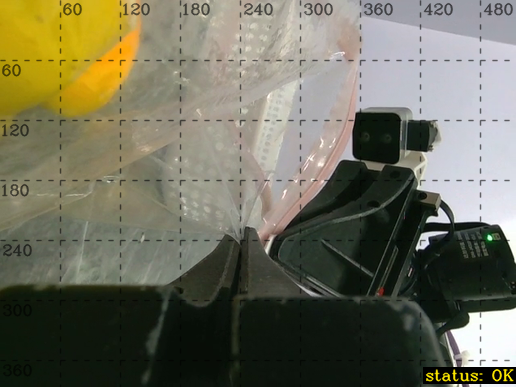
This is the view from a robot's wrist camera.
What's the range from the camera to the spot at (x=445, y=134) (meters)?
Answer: 0.750
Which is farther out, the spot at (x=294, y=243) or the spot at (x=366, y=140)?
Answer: spot at (x=366, y=140)
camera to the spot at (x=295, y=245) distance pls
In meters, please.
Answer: 0.159
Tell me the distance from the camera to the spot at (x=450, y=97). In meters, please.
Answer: 0.759
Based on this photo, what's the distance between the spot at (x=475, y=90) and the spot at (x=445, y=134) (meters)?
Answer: 0.130
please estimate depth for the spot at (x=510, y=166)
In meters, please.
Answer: 0.728
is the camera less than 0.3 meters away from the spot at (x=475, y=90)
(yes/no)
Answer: no
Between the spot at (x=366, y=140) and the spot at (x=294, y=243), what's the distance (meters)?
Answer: 0.139
